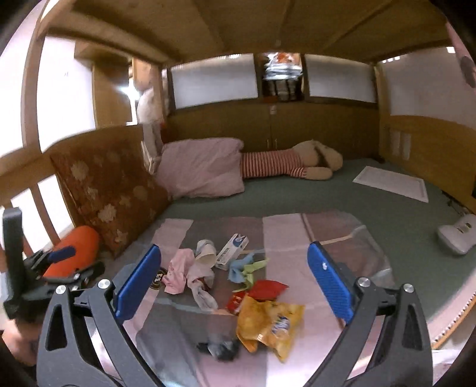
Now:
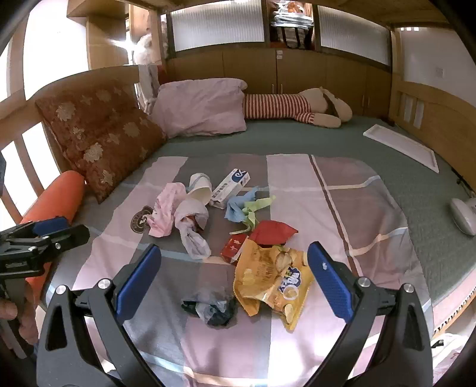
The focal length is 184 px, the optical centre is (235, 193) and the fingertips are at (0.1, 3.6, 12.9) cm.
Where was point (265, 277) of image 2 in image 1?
[261, 323]
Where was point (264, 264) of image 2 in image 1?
[260, 313]
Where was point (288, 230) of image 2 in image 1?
[280, 286]
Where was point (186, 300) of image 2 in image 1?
[200, 342]
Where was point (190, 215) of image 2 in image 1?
[200, 278]
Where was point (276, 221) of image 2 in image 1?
[270, 280]
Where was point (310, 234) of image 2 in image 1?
[299, 287]
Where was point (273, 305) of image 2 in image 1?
[268, 344]
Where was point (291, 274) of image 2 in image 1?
[281, 321]
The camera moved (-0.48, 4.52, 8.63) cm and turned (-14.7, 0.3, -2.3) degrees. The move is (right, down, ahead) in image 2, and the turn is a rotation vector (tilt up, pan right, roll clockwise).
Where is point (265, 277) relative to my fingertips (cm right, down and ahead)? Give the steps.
Same point in image 1: (261, 323)
Lens distortion: too large to triangulate
Depth ≈ 24.2 cm
Right of the camera ≈ 4.2 cm
Down from the camera ≈ 12.0 cm
From the fingertips = (right, down, depth) - fingertips = (4.2, 12.0, 24.2) - (0.1, 3.6, 12.9) = (4.1, 8.4, 11.3) cm
Between the fingers? no
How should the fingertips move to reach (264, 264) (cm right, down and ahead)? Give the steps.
Same point in image 1: (260, 313)
Lens distortion: too large to triangulate
Depth ≈ 25.4 cm
Right of the camera ≈ 4.3 cm
Down from the camera ≈ 10.4 cm
From the fingertips = (right, down, depth) - fingertips = (4.3, 10.4, 25.4) - (0.1, 3.6, 12.9) = (4.2, 6.8, 12.5) cm
Between the fingers? no
